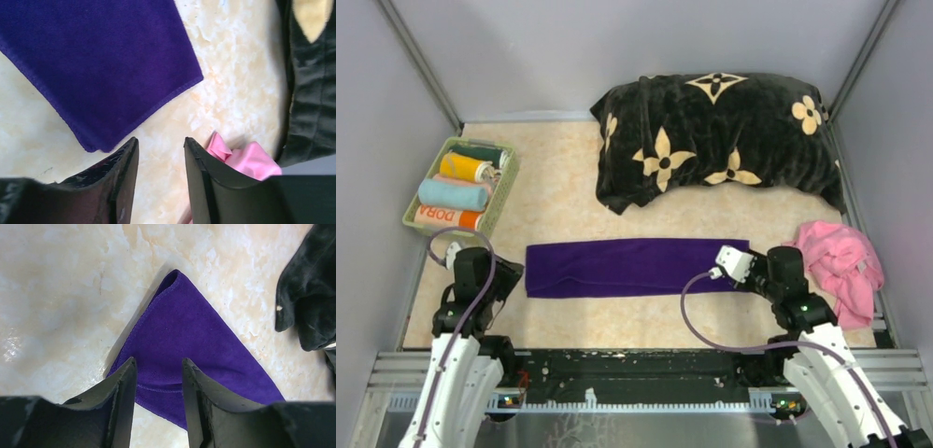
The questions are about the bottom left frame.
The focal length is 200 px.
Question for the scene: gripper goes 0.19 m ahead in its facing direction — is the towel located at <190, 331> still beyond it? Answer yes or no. no
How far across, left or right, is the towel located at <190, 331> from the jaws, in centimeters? right by 4.0
